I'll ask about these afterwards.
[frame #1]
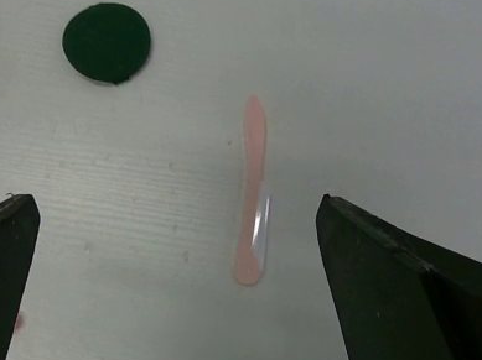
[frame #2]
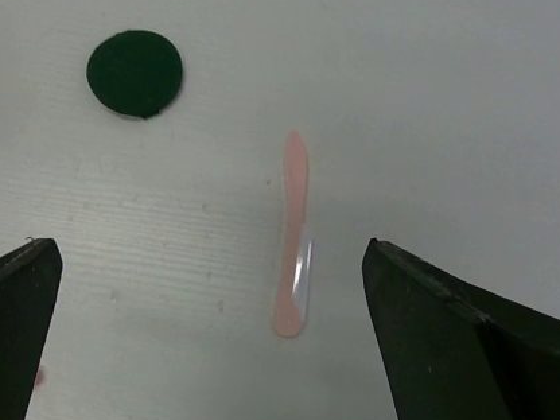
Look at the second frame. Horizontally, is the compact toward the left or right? left
